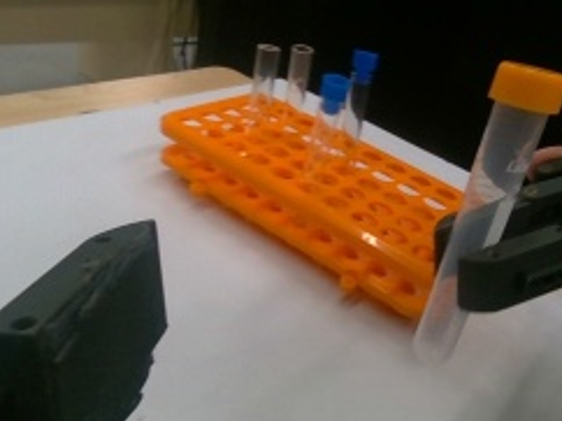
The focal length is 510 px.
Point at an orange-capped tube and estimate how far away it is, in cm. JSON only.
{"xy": [528, 89], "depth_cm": 14.4}
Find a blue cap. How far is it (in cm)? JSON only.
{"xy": [363, 56], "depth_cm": 34.2}
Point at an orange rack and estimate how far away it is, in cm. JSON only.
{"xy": [356, 217], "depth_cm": 32.8}
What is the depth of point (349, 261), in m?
0.330
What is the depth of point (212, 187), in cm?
36.8
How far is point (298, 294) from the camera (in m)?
0.324
